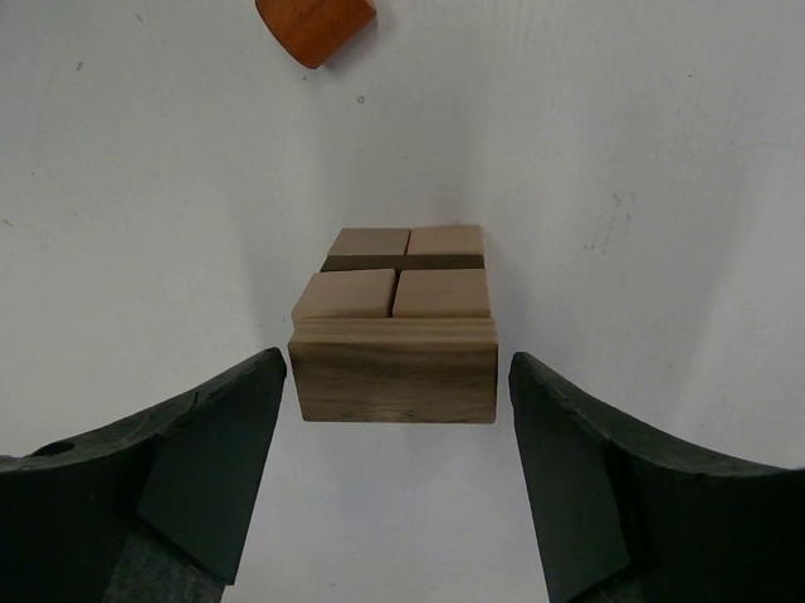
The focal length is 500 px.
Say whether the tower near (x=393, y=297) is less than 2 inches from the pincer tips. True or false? True
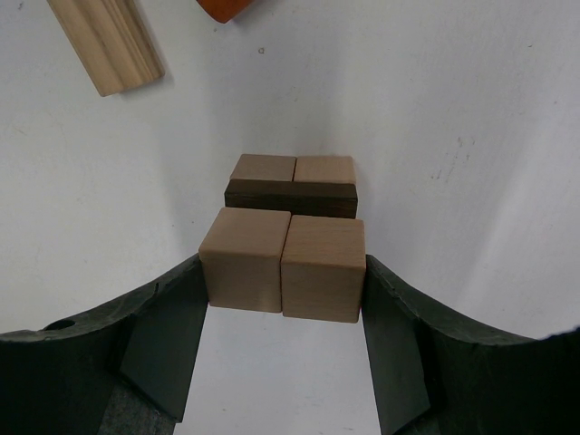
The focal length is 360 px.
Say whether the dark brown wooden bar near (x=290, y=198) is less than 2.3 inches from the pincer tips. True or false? True
